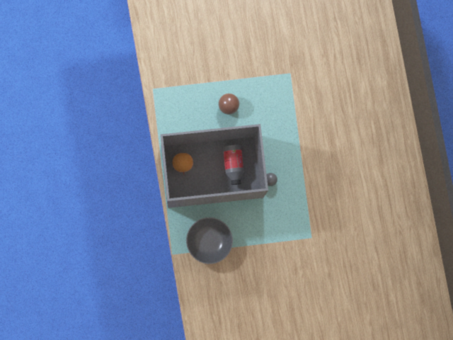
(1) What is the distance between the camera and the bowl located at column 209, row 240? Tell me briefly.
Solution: 4.27 metres, roughly.
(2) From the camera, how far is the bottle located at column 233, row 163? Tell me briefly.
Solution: About 4.24 metres from the camera.
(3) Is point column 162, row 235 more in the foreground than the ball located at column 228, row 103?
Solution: no
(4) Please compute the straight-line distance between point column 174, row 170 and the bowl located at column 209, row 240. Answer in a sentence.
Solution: It comes to 0.24 metres.
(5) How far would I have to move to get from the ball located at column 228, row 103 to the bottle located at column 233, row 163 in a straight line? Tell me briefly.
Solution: Around 0.19 metres.
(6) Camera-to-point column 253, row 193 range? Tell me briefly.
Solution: Around 4.12 metres.
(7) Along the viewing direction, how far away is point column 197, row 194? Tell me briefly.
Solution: Close to 4.29 metres.
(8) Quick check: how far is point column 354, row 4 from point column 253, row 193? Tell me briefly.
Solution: Approximately 0.73 metres.
